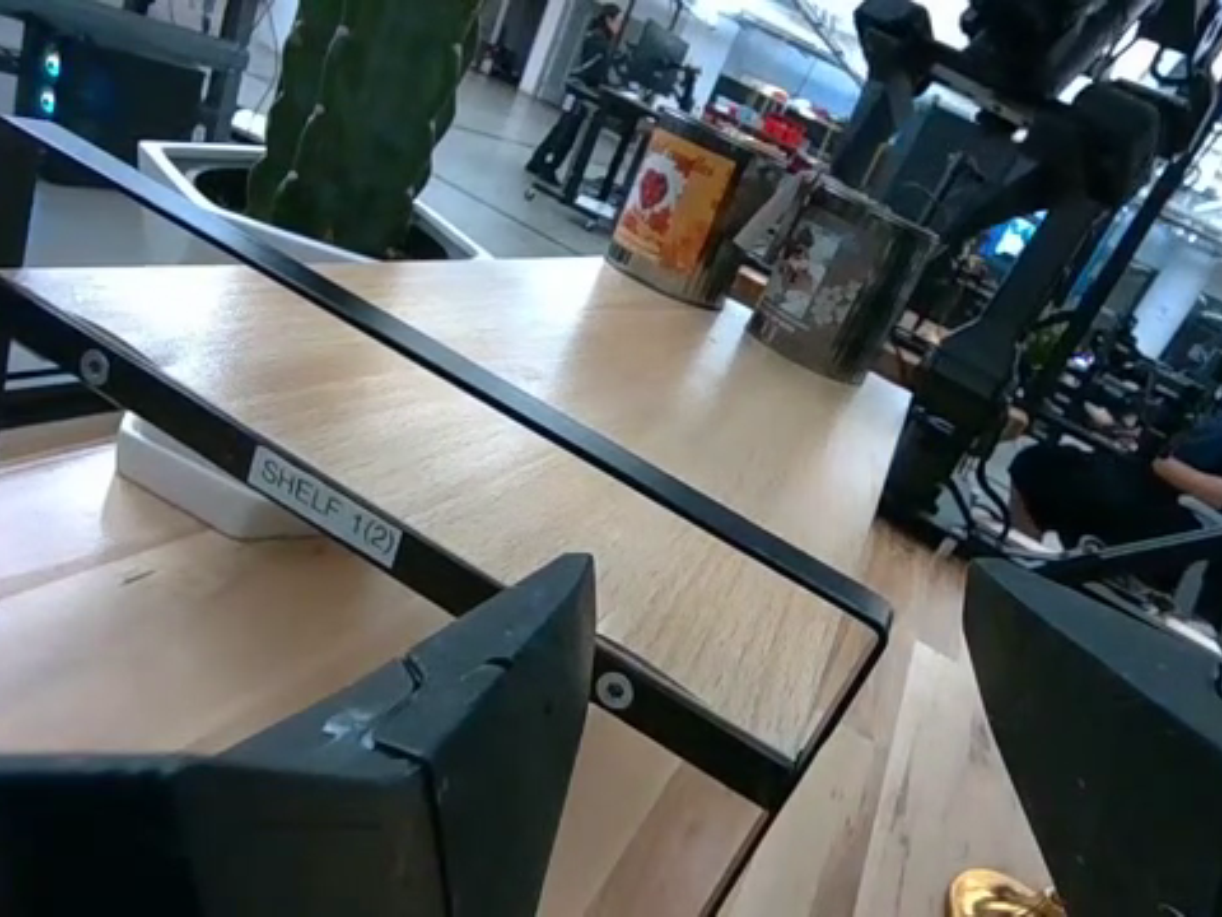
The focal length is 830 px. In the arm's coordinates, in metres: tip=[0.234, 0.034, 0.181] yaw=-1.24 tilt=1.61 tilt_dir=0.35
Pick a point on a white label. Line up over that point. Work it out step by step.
White label: pixel (283, 482)
Going straight down, the gripper lands at: (656, 838)
Error right in the picture ≈ -0.087 m
Error up in the picture ≈ 0.060 m
Picture right, in the arm's axes = (cos(yaw), sin(yaw)) = (cos(-1.24), sin(-1.24)) = (0.325, -0.946)
Picture up, in the arm's axes = (-sin(yaw), cos(yaw)) = (0.946, 0.325)
Move = error right × picture right + error up × picture up = -0.087 × (0.325, -0.946) + 0.060 × (0.946, 0.325) = (0.028, 0.102) m
Target = tip + move = (0.234, 0.034) + (0.028, 0.102) = (0.262, 0.136) m
Length of the move = √(0.028² + 0.102²) = 0.106 m
Lined up to begin with (within 0.02 m)? 0.106 ≥ 0.02, so no
